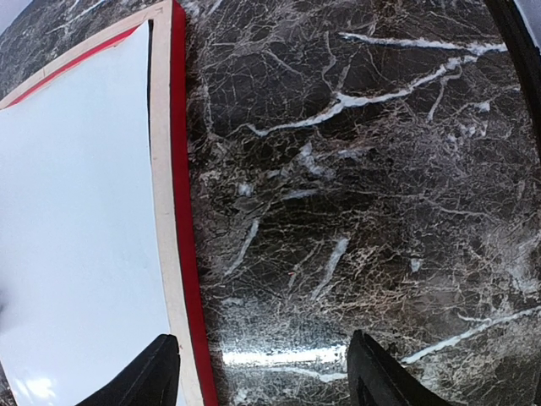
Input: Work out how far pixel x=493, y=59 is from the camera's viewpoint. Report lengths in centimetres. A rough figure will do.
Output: The distance from the camera to pixel x=493, y=59 is 13 centimetres.
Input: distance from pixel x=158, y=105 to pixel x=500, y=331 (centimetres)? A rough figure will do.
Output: The distance of pixel x=158, y=105 from pixel x=500, y=331 is about 27 centimetres.
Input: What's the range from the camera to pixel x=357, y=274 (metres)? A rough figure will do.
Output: Seen from the camera, pixel x=357, y=274 lies at a depth of 0.16 metres.
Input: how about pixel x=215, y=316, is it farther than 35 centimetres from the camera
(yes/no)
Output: No.
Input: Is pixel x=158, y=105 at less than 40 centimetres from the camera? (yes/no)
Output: Yes.
